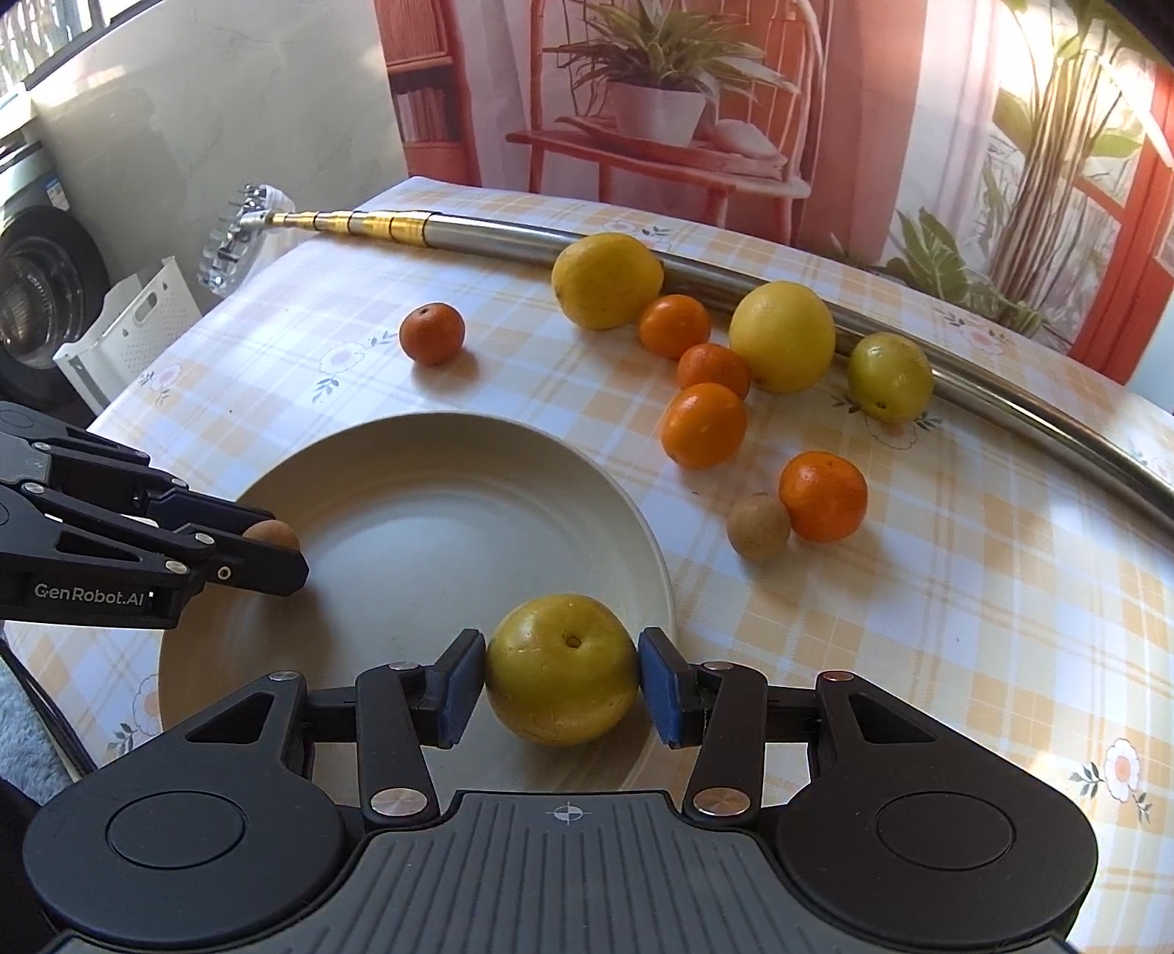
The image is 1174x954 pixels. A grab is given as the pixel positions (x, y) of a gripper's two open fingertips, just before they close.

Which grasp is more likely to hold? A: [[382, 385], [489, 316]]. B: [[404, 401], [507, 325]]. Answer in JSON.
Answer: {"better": "A", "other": "slips"}

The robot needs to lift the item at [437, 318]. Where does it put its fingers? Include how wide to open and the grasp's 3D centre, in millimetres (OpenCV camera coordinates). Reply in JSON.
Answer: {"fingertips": [[393, 335], [484, 360]], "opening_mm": 70, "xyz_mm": [-73, -95, 298]}

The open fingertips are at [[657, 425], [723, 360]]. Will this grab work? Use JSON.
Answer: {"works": false, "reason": "finger_hits_object"}

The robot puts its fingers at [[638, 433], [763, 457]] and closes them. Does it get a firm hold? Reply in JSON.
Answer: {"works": true}

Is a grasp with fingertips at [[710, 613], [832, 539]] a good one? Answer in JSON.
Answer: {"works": false, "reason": "slips"}

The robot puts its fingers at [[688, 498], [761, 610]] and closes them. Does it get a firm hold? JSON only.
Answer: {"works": false, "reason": "slips"}

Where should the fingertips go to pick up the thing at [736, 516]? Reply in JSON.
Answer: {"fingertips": [[700, 520], [806, 562]]}

